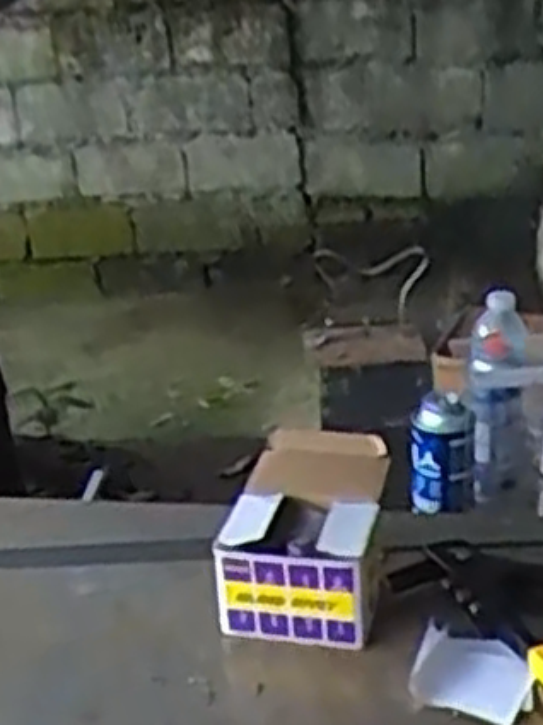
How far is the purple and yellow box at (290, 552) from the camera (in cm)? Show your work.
Edge pixels: (301, 430), (301, 644)
Actual size ≈ 17.3 cm
Size in pixels = 644 − 430 = 214 px
Focal length ≈ 1200 px
Depth = focal length × actual size ÷ size in pixels = 1200 × 17.3 ÷ 214 = 97.0 cm
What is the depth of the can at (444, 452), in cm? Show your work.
Edge pixels: (437, 391), (437, 513)
Actual size ≈ 13.0 cm
Size in pixels = 513 − 391 = 122 px
Depth = focal length × actual size ÷ size in pixels = 1200 × 13.0 ÷ 122 = 127.9 cm
